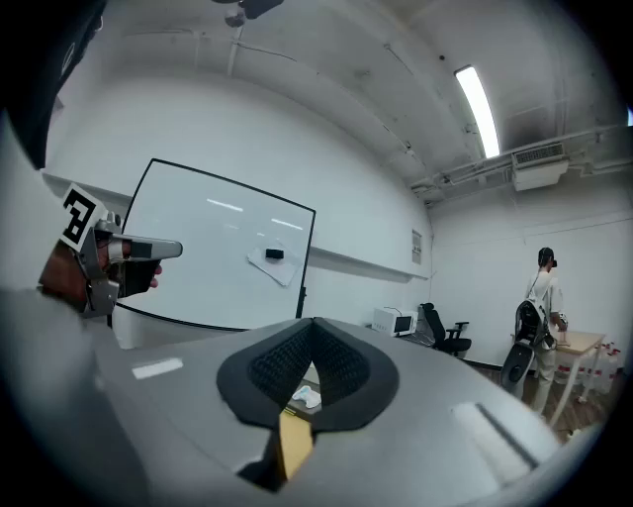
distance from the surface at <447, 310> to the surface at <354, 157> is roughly 10 ft
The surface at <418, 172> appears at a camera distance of 7 ft.
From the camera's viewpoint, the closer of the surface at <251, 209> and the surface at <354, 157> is the surface at <251, 209>.
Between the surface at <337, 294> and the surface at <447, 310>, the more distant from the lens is the surface at <447, 310>.
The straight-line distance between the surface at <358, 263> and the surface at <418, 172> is 7 ft.
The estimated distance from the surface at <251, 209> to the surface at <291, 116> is 4 ft.
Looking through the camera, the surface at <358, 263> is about 6 ft away.
